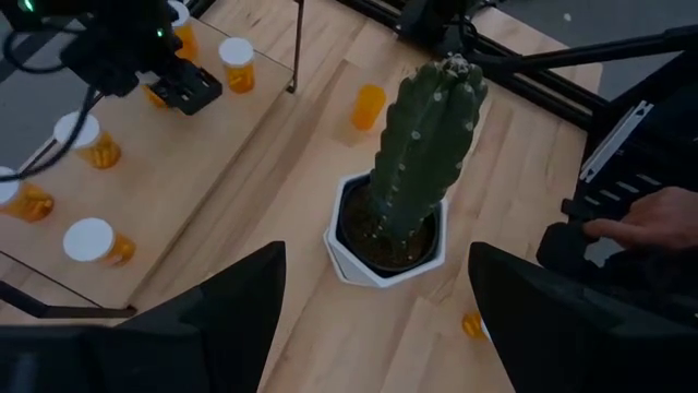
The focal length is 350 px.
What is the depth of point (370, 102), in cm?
53.3
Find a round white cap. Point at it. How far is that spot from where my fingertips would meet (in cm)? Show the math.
Where the fingertips would meet: at (383, 261), depth: about 11.0 cm
Round white cap: at (88, 239), depth: about 35.4 cm
Forward = object depth - fingertip depth = 35.4 - 11.0 = 24.4 cm
Right of the fingertips: about -27.6 cm
Down from the fingertips: about 2.1 cm
Straight-line distance = sqrt(forward^2 + right^2 + down^2) = sqrt(24.4^2 + (-27.6)^2 + 2.1^2) = 36.9 cm
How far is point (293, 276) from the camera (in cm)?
48.9
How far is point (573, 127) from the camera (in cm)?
67.4
